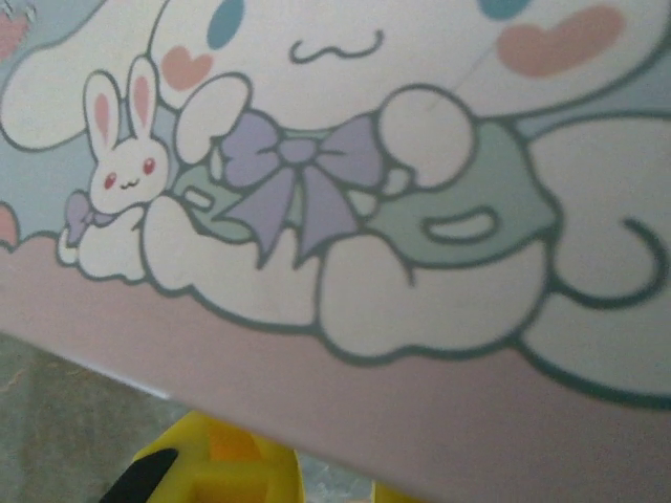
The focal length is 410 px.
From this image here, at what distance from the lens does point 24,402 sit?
31.3 cm

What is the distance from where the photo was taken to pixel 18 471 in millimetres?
331

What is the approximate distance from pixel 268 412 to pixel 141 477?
20 millimetres

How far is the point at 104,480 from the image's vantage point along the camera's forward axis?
27.1 centimetres

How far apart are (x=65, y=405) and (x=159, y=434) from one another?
0.327 feet

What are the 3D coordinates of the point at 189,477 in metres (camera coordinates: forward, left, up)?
(0.057, 0.021, -0.032)

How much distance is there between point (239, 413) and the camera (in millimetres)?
61

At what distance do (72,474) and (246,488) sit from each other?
31.7cm

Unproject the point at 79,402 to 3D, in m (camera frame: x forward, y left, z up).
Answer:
(0.276, 0.177, -0.105)

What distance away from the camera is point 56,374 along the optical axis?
286 millimetres

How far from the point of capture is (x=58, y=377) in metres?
0.28

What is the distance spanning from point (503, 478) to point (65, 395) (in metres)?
0.33

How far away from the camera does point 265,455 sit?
0.06 m

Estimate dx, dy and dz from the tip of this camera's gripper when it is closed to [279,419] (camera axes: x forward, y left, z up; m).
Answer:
(-0.035, 0.009, 0.011)

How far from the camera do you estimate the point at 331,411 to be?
5.7 cm

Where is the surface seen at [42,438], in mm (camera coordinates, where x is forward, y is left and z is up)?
(306, 224, -144)

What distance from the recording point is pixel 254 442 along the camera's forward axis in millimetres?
66

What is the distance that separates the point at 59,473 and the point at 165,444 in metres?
0.32

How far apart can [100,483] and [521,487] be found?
1.048 ft
